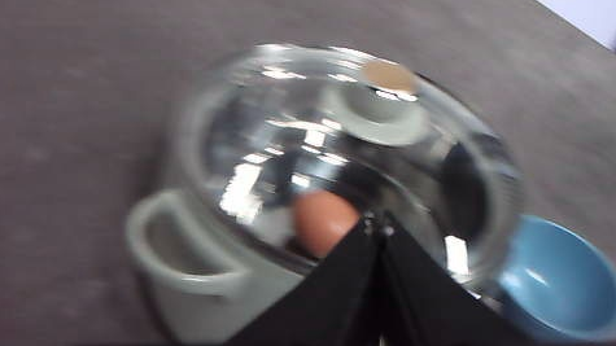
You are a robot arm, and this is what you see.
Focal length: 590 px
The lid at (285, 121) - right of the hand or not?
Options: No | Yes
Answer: No
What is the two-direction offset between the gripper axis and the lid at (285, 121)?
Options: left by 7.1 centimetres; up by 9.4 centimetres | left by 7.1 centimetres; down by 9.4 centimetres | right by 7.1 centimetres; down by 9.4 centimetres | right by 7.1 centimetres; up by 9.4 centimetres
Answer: left by 7.1 centimetres; down by 9.4 centimetres
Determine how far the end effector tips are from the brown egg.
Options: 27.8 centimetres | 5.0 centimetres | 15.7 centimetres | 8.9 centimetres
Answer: 27.8 centimetres
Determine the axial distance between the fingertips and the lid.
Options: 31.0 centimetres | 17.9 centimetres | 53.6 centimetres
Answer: 31.0 centimetres
